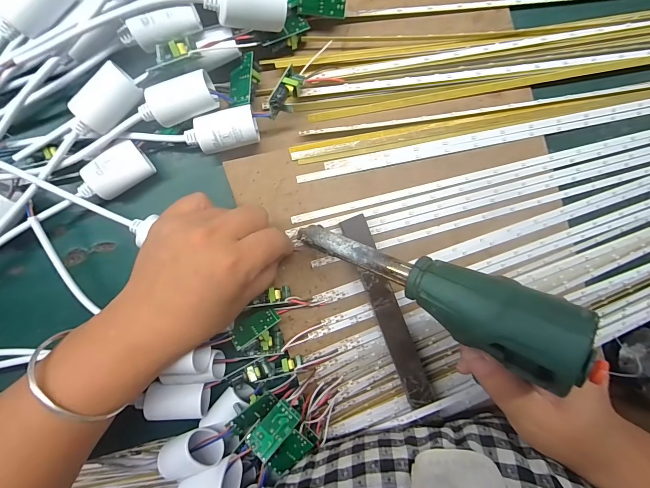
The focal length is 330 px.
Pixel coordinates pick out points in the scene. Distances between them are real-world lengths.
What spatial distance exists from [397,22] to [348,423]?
333 millimetres

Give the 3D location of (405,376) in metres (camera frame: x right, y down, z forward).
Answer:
(0.064, 0.106, 0.265)

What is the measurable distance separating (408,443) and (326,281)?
12.9 centimetres

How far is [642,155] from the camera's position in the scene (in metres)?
0.285

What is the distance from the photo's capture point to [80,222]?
0.875ft

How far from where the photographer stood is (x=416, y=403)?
0.267 metres

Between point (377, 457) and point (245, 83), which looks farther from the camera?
point (245, 83)

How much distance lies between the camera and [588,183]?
28.7 centimetres

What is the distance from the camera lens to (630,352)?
2.617 ft

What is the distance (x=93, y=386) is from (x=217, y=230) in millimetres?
109

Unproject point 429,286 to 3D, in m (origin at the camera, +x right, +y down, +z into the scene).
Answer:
(0.057, 0.023, 0.181)

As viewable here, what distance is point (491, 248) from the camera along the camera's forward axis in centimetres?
28.4

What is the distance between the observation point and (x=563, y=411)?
182 mm

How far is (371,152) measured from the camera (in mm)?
272

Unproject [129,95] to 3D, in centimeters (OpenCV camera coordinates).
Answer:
(-13.5, -10.3, 22.9)

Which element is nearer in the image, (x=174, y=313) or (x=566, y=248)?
(x=174, y=313)

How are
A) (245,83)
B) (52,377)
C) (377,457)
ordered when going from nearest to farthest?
(52,377), (377,457), (245,83)

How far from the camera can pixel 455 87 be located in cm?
27.0

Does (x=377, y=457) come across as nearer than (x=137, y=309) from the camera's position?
No

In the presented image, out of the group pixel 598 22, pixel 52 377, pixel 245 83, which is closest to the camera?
pixel 52 377

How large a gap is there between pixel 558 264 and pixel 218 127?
300mm

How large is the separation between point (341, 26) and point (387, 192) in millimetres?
138

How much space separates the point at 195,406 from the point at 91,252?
0.481 feet
